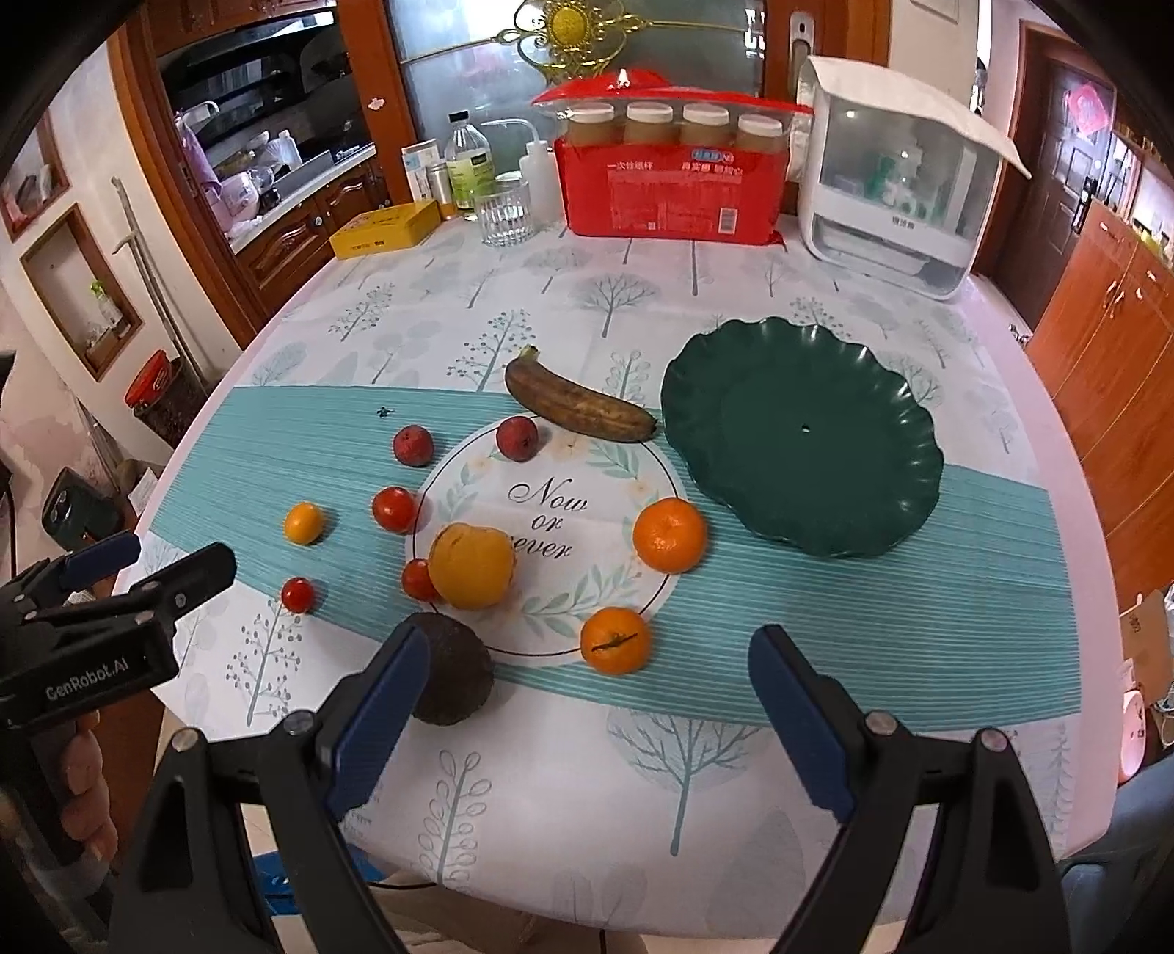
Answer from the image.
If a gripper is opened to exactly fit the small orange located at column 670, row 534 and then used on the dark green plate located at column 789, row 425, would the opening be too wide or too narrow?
Too narrow.

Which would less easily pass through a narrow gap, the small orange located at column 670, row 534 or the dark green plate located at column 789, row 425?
The dark green plate.

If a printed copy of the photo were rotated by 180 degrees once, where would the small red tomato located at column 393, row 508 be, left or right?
Right.

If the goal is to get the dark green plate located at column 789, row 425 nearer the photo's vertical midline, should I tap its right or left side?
Right.

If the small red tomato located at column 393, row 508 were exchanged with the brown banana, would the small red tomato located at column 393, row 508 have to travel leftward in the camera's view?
No.

